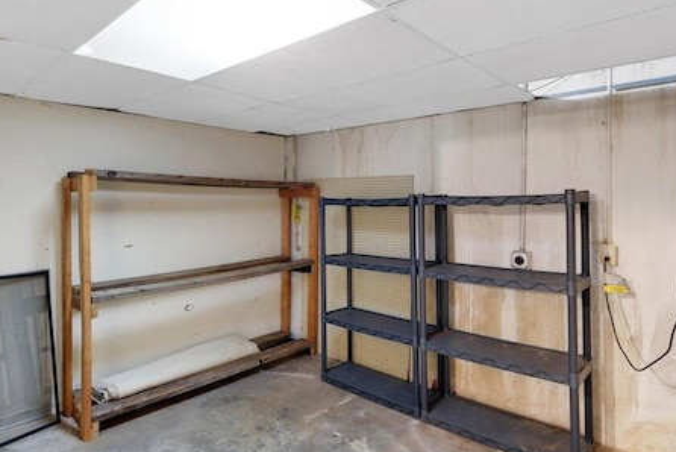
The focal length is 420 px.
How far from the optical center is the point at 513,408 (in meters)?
2.89

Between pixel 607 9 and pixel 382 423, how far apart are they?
2.46m

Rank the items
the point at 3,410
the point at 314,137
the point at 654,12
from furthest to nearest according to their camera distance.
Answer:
the point at 314,137 → the point at 3,410 → the point at 654,12

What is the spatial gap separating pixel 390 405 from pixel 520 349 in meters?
0.94

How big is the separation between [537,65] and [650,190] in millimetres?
973

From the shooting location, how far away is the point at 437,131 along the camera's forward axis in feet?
10.3

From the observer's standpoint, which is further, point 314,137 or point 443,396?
point 314,137

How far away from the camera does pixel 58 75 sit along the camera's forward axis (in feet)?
6.52

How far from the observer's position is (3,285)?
237cm

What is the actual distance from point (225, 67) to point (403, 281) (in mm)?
2083

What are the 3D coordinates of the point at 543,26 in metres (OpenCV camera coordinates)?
(0.75, -0.74, 1.60)

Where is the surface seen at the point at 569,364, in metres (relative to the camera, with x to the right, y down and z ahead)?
(1.20, 0.72, 2.34)

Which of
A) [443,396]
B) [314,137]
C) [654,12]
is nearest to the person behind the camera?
[654,12]

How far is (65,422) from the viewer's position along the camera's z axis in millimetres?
2554

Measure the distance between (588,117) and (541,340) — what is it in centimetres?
137

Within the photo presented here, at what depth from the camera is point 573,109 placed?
2576 millimetres

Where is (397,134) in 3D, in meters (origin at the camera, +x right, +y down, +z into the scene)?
(0.46, -0.73, 3.35)

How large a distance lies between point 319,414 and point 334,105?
2.07m

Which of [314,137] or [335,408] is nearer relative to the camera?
[335,408]

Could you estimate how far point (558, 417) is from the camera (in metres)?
2.74

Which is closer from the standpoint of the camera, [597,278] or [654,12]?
[654,12]

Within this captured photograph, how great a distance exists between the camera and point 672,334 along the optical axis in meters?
2.38

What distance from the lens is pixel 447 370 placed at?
10.2 ft
